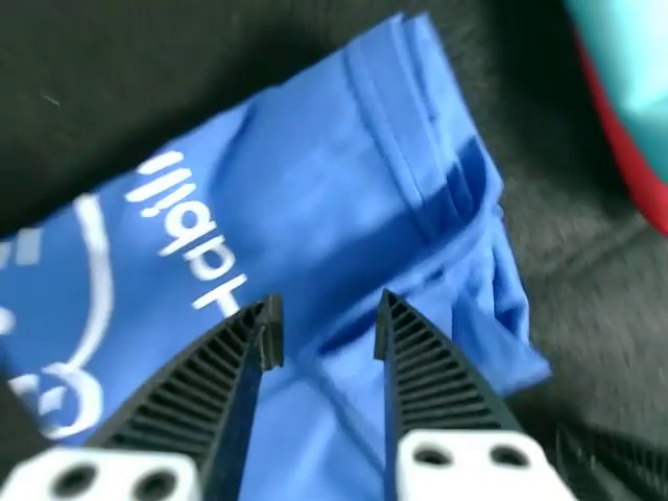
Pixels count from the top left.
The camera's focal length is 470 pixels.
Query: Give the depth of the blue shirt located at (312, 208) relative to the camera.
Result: The camera is 6.6 in from the blue shirt located at (312, 208).
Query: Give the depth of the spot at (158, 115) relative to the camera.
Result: The camera is 6.9 in from the spot at (158, 115).
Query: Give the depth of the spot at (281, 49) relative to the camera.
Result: The camera is 6.8 in from the spot at (281, 49).
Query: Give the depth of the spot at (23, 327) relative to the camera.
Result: The camera is 7.1 in from the spot at (23, 327).
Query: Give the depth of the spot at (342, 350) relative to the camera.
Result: The camera is 6.4 in from the spot at (342, 350).
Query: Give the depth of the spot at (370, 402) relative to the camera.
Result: The camera is 6.5 in from the spot at (370, 402).
